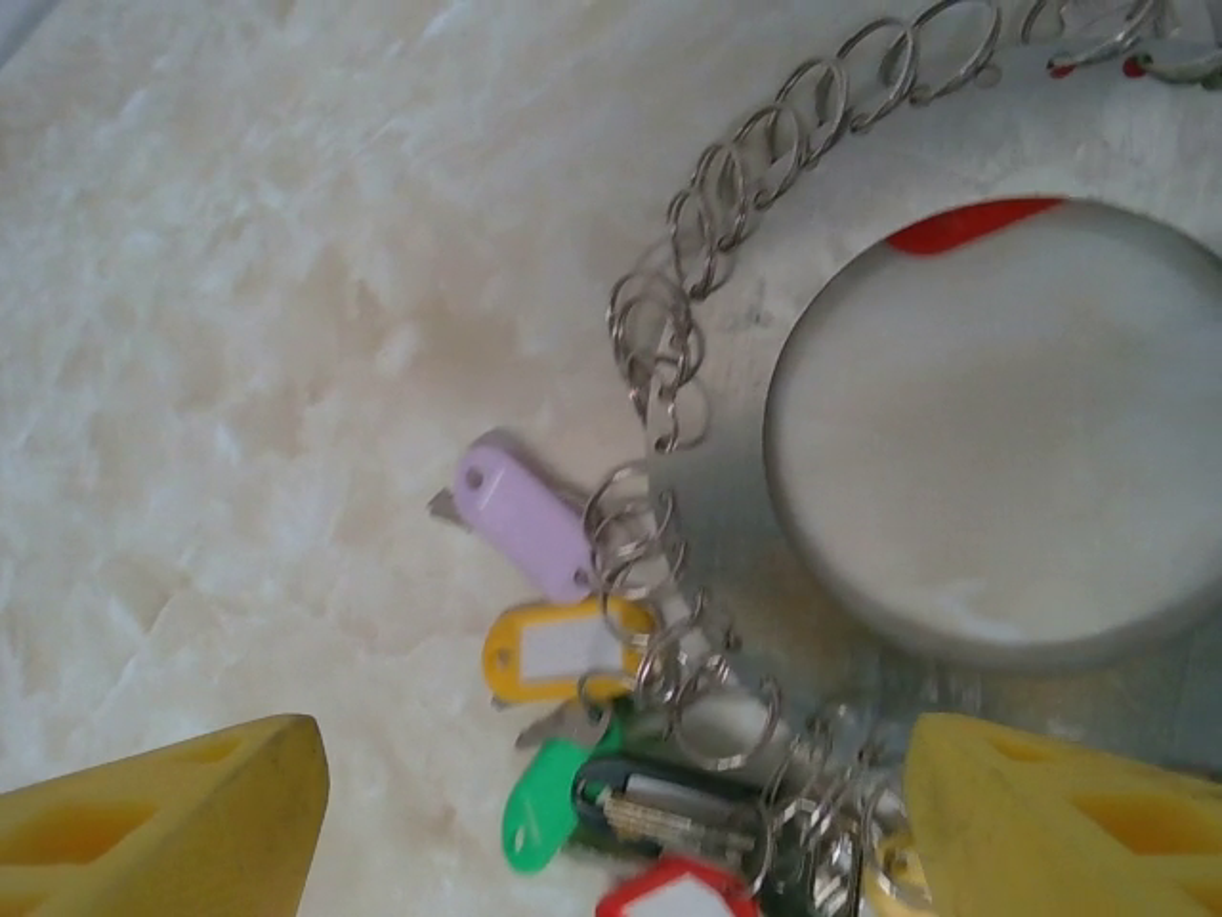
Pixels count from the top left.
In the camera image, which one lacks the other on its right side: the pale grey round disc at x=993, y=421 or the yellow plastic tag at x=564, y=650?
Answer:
The pale grey round disc.
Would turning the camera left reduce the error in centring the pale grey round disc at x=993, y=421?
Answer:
No.
